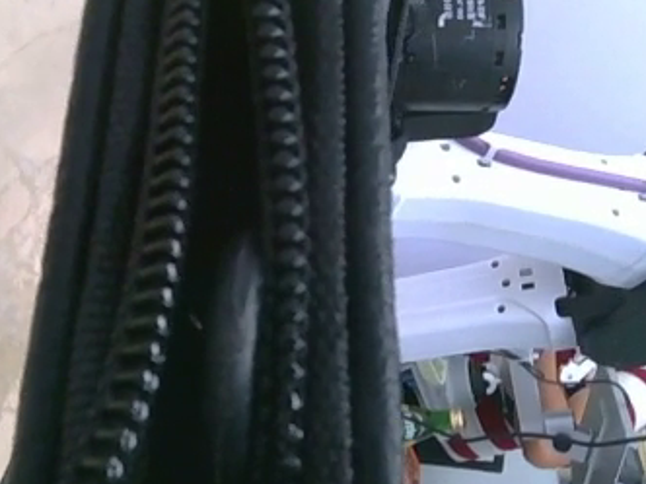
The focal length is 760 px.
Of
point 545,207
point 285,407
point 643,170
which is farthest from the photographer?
point 643,170

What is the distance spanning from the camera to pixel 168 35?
81 mm

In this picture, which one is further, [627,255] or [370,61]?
[627,255]

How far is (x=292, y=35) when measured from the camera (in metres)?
0.080

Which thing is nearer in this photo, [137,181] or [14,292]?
[137,181]

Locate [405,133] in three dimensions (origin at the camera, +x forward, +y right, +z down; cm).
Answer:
(35.2, 3.7, -5.0)

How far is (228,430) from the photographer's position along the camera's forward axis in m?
0.073

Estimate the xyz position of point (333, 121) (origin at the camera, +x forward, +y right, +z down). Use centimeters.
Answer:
(7.7, 0.1, -1.2)

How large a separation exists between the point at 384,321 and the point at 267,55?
0.029 m

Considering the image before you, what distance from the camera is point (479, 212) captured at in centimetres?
39.0

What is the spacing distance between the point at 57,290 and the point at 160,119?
2.0 centimetres

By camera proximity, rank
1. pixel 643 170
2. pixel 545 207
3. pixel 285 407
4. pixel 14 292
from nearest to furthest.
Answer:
pixel 285 407, pixel 545 207, pixel 643 170, pixel 14 292

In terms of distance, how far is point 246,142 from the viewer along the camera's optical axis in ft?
0.266

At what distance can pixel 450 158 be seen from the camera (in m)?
0.386

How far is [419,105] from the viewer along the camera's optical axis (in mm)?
328

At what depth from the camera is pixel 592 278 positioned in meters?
0.467

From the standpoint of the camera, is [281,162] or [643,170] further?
[643,170]

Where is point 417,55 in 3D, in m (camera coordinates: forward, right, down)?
(0.309, 0.037, -0.074)

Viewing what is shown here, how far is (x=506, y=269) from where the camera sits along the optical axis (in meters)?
0.504

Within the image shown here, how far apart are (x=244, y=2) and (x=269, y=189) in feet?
0.072

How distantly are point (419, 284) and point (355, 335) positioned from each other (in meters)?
0.460

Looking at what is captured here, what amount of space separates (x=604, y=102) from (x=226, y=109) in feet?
2.397

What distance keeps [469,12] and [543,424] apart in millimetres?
755
